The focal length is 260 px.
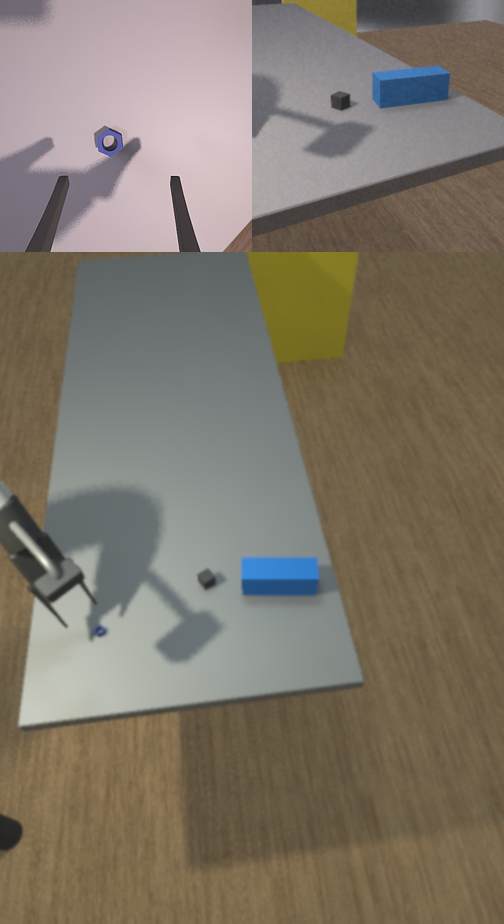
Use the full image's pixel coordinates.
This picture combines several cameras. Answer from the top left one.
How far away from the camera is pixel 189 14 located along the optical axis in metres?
0.207

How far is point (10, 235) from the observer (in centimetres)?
22.8

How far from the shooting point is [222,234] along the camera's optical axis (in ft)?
0.719

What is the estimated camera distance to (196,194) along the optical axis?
218 millimetres

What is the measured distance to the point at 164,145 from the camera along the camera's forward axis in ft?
0.709

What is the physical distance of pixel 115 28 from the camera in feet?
0.692

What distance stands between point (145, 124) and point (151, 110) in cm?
1.2

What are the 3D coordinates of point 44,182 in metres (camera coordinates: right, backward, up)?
(-0.068, -0.223, -0.047)

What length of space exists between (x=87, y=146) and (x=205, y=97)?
106 mm

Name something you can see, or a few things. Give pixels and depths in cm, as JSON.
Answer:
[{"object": "nut", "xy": [106, 150], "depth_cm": 21.0}]

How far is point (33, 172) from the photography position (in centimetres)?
22.3

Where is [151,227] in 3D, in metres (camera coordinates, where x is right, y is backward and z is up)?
(0.022, -0.222, -0.086)

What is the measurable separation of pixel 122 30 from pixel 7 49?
95mm

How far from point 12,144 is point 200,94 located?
16.1cm

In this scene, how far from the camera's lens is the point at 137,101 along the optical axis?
0.703ft
